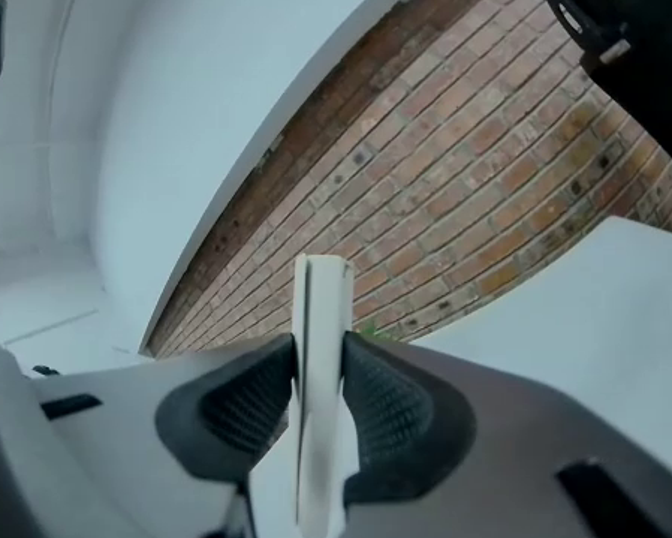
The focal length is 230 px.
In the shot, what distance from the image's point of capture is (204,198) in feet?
2.318

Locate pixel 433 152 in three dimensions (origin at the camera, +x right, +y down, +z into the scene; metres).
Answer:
(0.252, -0.283, 0.499)

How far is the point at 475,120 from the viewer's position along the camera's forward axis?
429 millimetres

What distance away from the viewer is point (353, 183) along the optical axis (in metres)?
0.612

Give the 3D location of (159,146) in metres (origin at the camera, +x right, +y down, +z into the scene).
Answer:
(-0.803, -0.525, 0.747)

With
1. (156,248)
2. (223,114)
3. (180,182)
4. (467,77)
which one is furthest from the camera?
(156,248)

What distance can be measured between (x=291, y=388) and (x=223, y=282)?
1048 mm

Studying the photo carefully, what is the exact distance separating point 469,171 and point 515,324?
35.9 cm

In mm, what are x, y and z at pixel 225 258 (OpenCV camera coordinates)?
(-504, -35, 967)

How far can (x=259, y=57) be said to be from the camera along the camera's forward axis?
442 millimetres

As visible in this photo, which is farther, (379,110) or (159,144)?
(159,144)

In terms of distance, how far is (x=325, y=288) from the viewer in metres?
0.106

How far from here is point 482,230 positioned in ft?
1.694

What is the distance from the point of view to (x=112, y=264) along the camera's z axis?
5.237 ft

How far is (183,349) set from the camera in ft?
5.199

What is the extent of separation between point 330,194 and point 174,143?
0.702m

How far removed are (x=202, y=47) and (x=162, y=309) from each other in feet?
5.364

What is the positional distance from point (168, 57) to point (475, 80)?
1.209 meters

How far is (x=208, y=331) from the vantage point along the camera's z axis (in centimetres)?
126.2

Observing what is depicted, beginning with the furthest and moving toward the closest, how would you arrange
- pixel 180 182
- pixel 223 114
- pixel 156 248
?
pixel 156 248
pixel 180 182
pixel 223 114

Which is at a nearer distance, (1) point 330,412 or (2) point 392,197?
(1) point 330,412

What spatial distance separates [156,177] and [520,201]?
137.4 centimetres

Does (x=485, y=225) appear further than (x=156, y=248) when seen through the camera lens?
No
